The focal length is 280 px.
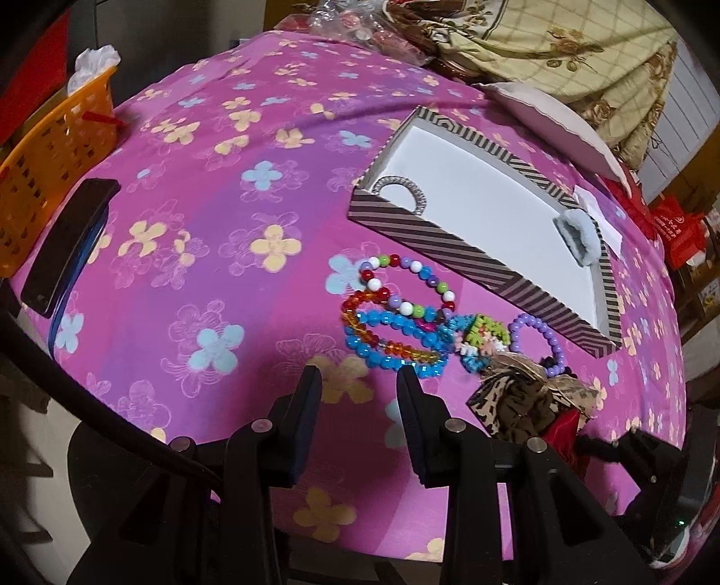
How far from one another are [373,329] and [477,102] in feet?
1.908

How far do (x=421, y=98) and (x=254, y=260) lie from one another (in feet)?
1.242

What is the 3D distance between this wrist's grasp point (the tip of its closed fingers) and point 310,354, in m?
0.057

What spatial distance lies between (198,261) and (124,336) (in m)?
0.084

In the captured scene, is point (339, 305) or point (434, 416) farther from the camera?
point (339, 305)

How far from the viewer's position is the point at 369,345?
18.1 cm

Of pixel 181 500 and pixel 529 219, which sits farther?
pixel 529 219

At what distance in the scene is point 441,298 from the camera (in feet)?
0.718

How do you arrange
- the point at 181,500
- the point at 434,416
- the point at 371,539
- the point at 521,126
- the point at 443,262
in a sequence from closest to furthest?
the point at 181,500, the point at 434,416, the point at 371,539, the point at 443,262, the point at 521,126

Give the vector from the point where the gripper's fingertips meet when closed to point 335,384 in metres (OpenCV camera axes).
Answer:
(-0.016, 0.018, 0.042)

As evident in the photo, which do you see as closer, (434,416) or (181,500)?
(181,500)

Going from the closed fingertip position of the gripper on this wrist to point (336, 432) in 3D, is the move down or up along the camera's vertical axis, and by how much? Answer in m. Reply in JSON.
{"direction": "down", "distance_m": 0.047}

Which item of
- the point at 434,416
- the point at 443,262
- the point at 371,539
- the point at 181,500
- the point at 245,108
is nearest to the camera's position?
the point at 181,500

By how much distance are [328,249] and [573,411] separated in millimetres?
241

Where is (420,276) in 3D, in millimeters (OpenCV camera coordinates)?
(49, -21, 219)

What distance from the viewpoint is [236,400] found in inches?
6.05

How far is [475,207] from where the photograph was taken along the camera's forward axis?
278mm

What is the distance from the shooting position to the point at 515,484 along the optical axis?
0.061m

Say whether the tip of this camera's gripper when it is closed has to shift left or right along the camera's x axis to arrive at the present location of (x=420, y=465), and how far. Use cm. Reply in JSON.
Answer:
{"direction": "right", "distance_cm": 1.8}

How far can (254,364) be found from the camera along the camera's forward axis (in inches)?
6.55

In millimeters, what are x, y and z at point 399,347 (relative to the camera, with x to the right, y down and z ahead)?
(27, 31, 187)

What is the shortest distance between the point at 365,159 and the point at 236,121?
16.3 cm

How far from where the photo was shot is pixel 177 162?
21.7 cm

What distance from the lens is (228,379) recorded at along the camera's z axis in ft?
0.518

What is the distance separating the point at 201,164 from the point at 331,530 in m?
0.332

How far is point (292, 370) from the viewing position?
170mm

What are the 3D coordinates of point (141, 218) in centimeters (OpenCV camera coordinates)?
(-20.2, -7.7, 18.8)
